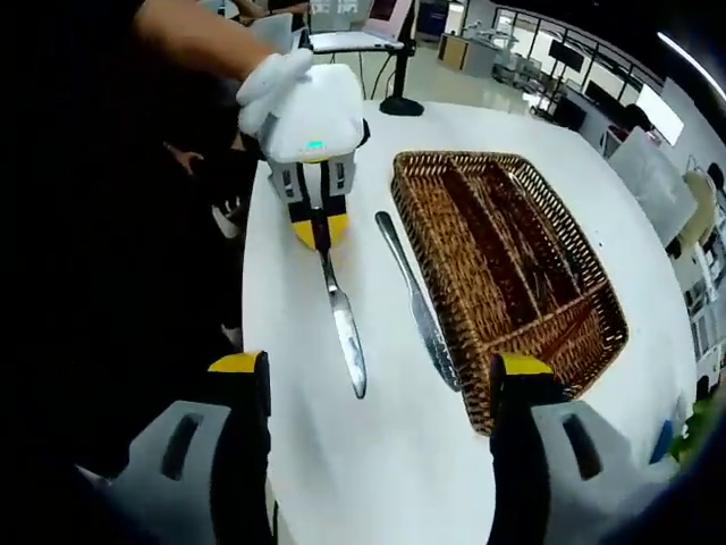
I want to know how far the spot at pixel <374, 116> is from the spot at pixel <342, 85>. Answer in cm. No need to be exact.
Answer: 39 centimetres.
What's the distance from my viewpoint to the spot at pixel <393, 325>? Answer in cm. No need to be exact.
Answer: 23 centimetres.
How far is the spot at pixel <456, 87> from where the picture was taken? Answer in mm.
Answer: 2880 millimetres.
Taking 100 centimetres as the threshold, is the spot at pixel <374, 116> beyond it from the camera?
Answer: No.
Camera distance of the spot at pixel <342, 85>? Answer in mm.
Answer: 124 millimetres.
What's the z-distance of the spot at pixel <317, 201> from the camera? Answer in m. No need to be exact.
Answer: 0.31 metres.
